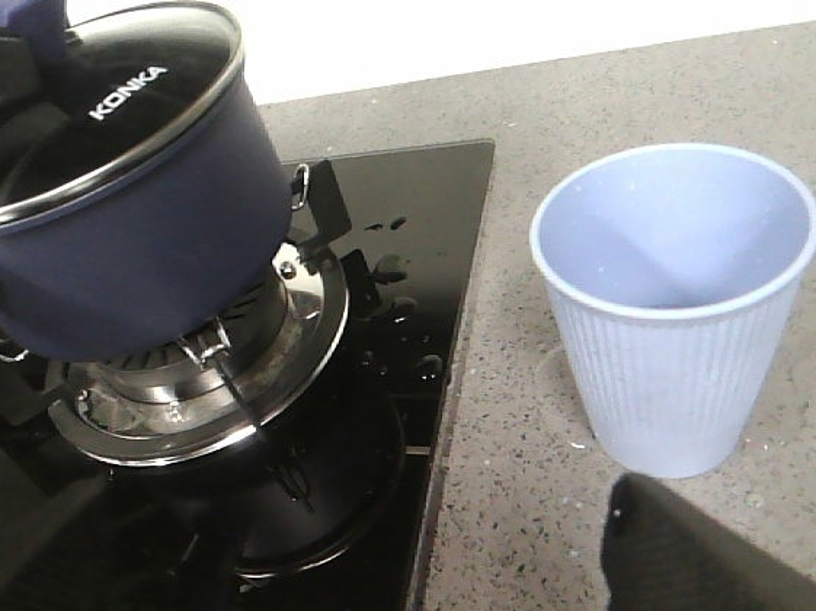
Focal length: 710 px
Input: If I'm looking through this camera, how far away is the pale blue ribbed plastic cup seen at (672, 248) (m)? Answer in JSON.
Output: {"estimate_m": 0.269}
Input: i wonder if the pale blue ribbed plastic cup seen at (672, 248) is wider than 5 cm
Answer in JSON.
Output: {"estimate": true}
